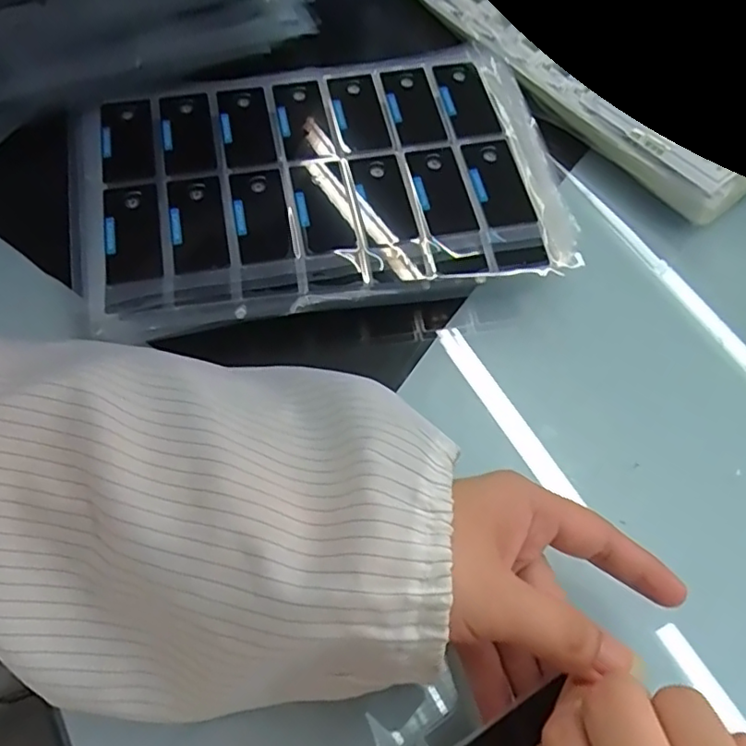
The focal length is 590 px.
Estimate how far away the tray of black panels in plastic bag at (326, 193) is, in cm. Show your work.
Opposite edges: (72, 225), (548, 155)
Physical size: about 26.5 cm
Apparent size = sqrt((548 - 72)^2 + (225 - 155)^2) = 481 px
Distance = focal length * physical size / apparent size = 590 * 26.5 / 481 = 32.5 cm
